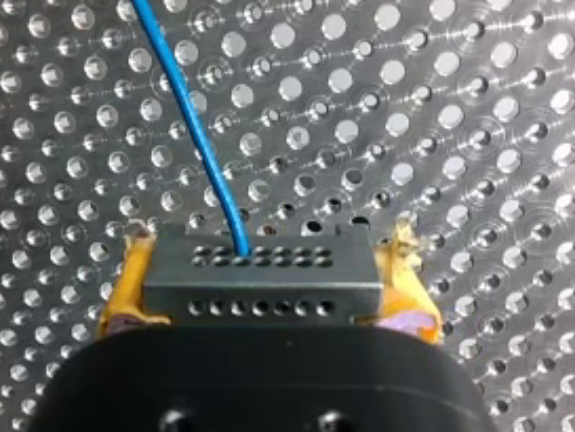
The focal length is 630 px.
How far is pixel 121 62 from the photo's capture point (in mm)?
260

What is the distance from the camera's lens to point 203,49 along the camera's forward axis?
25.4 cm

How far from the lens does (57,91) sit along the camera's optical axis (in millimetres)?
267

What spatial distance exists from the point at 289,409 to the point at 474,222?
202 mm

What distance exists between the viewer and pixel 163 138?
26.7cm

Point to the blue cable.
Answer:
(190, 121)

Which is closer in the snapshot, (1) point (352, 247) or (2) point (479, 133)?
(1) point (352, 247)

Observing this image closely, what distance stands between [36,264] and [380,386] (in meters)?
0.254

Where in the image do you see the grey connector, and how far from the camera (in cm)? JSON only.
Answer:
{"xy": [258, 266], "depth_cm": 11.8}

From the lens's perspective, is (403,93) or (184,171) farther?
(184,171)

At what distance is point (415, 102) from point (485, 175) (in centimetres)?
4.0

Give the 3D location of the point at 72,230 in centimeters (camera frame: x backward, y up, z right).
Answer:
(-28.8, -0.7, -10.0)

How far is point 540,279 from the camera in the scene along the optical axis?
0.265m

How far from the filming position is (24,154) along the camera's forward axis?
279 millimetres

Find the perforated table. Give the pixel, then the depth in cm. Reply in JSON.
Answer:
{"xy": [552, 123], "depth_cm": 24.4}

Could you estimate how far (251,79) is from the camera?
0.836 feet

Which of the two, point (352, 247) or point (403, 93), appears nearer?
point (352, 247)

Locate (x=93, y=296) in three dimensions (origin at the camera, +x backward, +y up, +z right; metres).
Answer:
(-0.296, -0.038, -0.092)

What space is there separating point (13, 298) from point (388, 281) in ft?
0.779

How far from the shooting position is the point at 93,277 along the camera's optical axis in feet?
0.962
